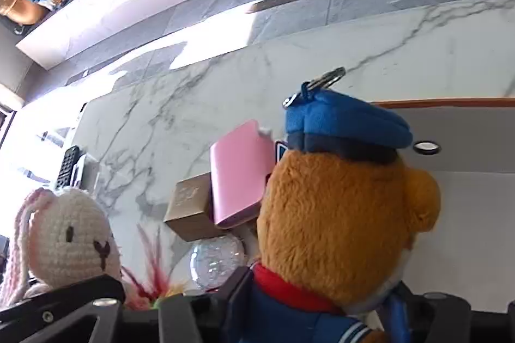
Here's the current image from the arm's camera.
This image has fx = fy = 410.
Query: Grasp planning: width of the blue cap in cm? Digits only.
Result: 1.7
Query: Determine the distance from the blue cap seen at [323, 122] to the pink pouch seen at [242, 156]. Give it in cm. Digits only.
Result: 31.4
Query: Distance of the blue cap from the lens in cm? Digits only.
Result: 10.9
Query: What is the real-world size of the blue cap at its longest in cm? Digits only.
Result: 3.6
